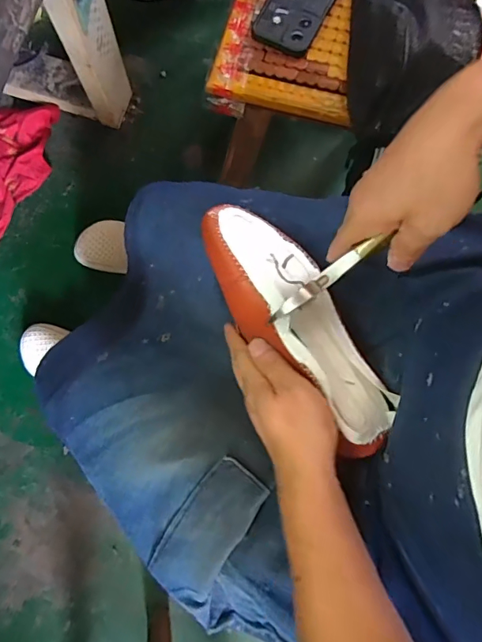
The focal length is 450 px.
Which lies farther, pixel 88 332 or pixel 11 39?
pixel 88 332

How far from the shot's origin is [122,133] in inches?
39.66

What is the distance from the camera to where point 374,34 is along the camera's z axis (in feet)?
1.62

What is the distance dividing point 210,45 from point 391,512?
1.08m

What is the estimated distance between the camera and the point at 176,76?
1.03m

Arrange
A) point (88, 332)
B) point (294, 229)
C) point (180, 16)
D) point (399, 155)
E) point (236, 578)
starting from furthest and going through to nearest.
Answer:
point (180, 16), point (88, 332), point (294, 229), point (236, 578), point (399, 155)

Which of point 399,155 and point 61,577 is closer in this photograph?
point 399,155

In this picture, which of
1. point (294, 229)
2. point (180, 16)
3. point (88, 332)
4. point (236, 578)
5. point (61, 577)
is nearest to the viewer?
point (236, 578)

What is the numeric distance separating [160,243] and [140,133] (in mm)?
666

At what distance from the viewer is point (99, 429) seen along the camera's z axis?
1.496 feet

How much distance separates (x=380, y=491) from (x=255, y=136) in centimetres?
52.1

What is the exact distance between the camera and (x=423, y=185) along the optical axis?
0.968 feet

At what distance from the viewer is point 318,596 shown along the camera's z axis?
323 millimetres

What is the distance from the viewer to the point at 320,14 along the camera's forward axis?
0.55 metres

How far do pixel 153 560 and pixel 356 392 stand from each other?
9.50 inches

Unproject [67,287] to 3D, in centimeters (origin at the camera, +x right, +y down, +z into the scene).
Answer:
(-39.5, -8.2, 97.6)

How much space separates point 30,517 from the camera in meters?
0.93

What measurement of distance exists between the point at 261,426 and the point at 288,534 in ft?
0.25

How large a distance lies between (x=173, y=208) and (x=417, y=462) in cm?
32.9

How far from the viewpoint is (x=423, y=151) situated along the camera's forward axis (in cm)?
28.7

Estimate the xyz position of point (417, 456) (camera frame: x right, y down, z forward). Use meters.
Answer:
(0.121, 0.090, 0.351)

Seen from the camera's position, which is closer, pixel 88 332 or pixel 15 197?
pixel 88 332

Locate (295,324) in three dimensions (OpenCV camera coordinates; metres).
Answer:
(0.046, -0.001, 0.412)
